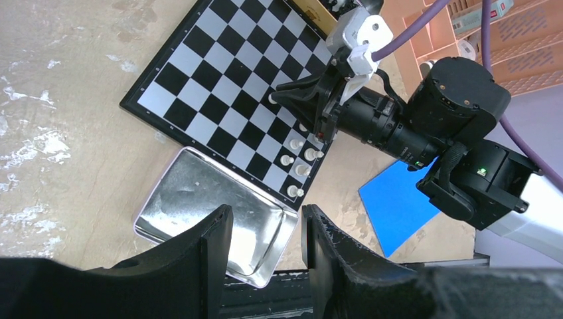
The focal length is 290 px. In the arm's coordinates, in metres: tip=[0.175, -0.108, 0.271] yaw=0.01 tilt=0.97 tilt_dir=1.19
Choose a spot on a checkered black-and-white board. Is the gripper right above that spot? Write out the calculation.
Checkered black-and-white board: at (243, 46)
Where the gripper would land: (184, 187)
Error right in the image ≈ 0.074 m
Error up in the image ≈ 0.196 m
Image right, in the arm's axes = (cos(yaw), sin(yaw)) = (cos(0.01), sin(0.01)) = (1.000, 0.010)
Image up, in the arm's axes = (-sin(yaw), cos(yaw)) = (-0.010, 1.000)
Move = error right × image right + error up × image up = 0.074 × (1.000, 0.010) + 0.196 × (-0.010, 1.000) = (0.072, 0.197) m
Target = tip + move = (0.175, -0.108) + (0.072, 0.197) = (0.247, 0.089) m
Length of the move = √(0.072² + 0.197²) = 0.210 m
Lined up (within 0.02 m)? 0.210 ≥ 0.02, so no
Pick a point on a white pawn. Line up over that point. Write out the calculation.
White pawn: at (296, 192)
Where the gripper would land: (184, 187)
Error right in the image ≈ 0.163 m
Error up in the image ≈ -0.010 m
Image right, in the arm's axes = (cos(yaw), sin(yaw)) = (cos(0.01), sin(0.01)) = (1.000, 0.010)
Image up, in the arm's axes = (-sin(yaw), cos(yaw)) = (-0.010, 1.000)
Move = error right × image right + error up × image up = 0.163 × (1.000, 0.010) + (-0.010) × (-0.010, 1.000) = (0.163, -0.008) m
Target = tip + move = (0.175, -0.108) + (0.163, -0.008) = (0.338, -0.116) m
Length of the move = √(0.163² + (-0.008)²) = 0.163 m
Lined up already (within 0.02 m)? 0.163 ≥ 0.02, so no
